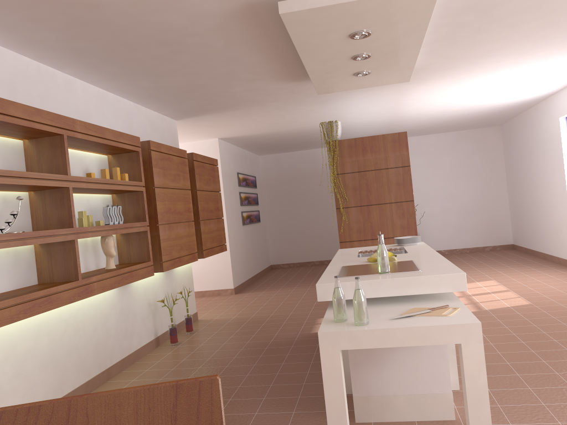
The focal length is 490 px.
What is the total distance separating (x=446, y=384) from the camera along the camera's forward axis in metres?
2.69

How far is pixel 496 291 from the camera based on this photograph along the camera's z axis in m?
5.95

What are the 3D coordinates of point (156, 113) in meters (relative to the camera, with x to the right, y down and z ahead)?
(-1.43, -1.12, 5.55)

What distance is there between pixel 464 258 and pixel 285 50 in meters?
6.65

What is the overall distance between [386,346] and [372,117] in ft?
18.1

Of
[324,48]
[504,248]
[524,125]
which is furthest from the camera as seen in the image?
[504,248]

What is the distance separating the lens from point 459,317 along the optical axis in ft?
7.61

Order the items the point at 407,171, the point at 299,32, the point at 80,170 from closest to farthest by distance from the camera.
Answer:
the point at 299,32, the point at 80,170, the point at 407,171

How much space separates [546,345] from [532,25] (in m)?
2.51

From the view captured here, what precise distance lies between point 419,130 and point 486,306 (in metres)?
4.92

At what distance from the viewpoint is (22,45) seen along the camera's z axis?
3.22 metres

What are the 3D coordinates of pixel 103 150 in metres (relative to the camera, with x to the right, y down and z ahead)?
(-1.44, -0.50, 3.94)

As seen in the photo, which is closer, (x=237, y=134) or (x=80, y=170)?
(x=80, y=170)

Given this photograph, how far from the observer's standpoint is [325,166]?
10.5m

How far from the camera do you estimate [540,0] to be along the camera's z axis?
3.40 metres

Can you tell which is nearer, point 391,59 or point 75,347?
point 75,347

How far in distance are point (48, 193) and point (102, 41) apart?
108cm

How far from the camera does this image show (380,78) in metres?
4.51

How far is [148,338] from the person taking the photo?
4.80 m

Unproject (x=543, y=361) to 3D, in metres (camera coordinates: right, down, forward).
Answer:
(1.81, 1.04, 3.43)

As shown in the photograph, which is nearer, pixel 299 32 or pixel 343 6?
pixel 343 6

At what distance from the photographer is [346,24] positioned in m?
3.08

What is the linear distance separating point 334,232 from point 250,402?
24.3 feet
